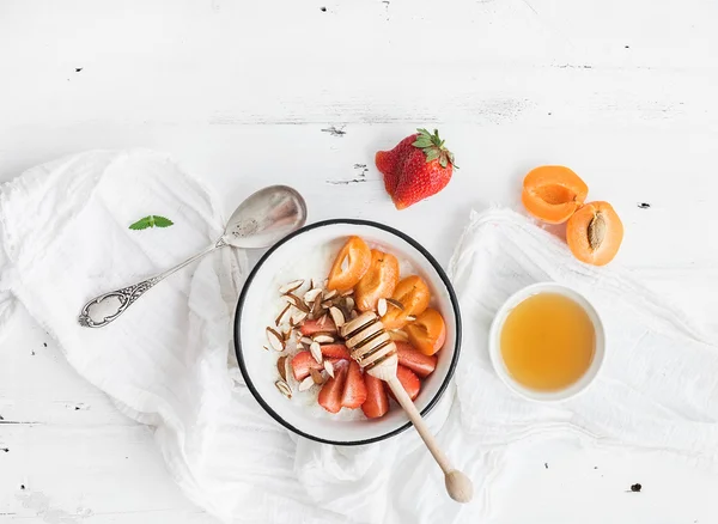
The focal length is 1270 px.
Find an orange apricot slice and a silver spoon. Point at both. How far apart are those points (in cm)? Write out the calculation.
Orange apricot slice: at (553, 193), depth ≈ 92.1 cm
Silver spoon: at (238, 233), depth ≈ 89.7 cm
Offset in the image plane ≈ 22.7 cm
Depth offset = 92.1 - 89.7 = 2.4 cm
Total distance = sqrt(offset in the image plane^2 + depth offset^2) = sqrt(22.7^2 + 2.4^2) = 22.8 cm
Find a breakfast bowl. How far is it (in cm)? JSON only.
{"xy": [314, 269], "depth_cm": 89.0}
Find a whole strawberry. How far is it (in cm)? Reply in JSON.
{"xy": [415, 168], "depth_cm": 88.4}
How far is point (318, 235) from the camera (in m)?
0.87
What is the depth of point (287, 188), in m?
0.90
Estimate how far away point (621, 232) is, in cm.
91.5
